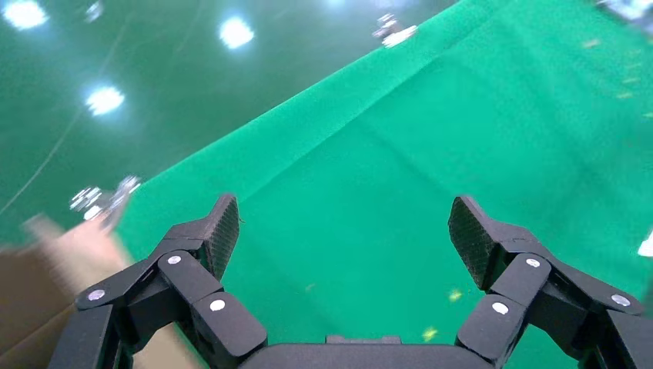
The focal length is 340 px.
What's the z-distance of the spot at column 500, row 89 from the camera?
619 millimeters
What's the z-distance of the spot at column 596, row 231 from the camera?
509 millimeters
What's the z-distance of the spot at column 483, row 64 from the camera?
644 millimeters
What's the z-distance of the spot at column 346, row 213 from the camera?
477 millimeters
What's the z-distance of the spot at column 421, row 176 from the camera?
523 millimeters
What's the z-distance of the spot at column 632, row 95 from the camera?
667 millimeters
